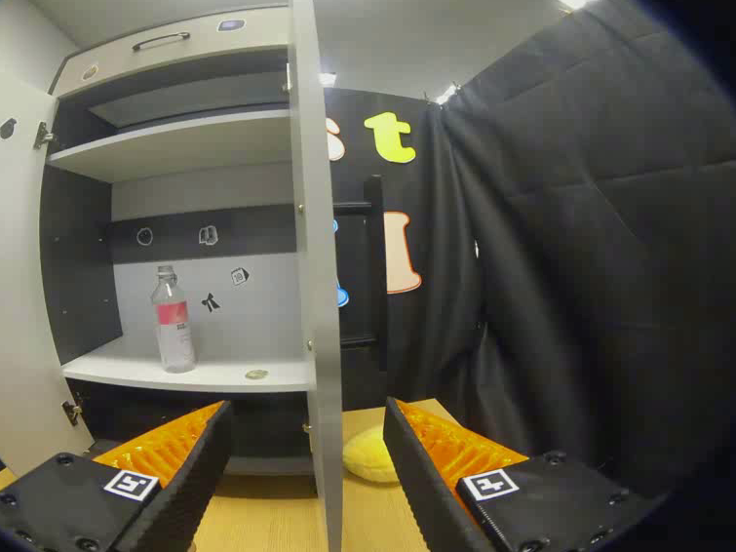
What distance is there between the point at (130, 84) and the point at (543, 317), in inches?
Approx. 47.9 in.
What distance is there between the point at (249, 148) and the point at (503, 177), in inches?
Approx. 33.2 in.
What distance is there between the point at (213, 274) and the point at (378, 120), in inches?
Approx. 39.2 in.
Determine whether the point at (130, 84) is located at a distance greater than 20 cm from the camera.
Yep.
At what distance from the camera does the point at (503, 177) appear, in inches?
Approx. 37.6 in.
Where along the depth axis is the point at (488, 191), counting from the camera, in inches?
Approx. 41.4 in.
